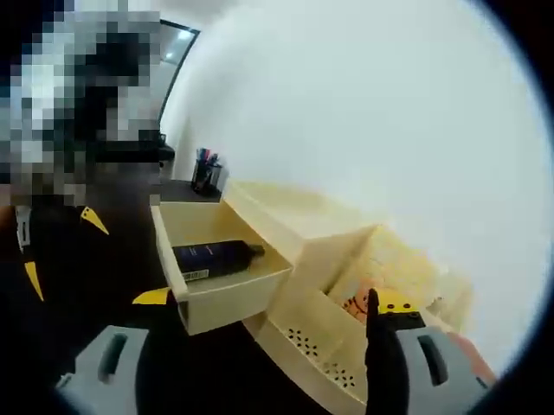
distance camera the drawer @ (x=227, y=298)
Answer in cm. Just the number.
10.2

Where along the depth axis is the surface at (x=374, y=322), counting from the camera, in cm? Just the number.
6.9

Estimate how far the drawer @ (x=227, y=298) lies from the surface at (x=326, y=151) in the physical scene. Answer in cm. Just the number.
33.0

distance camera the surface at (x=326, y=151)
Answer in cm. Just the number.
35.1

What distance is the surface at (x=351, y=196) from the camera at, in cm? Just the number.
31.5

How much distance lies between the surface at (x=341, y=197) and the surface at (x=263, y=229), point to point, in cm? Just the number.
21.8

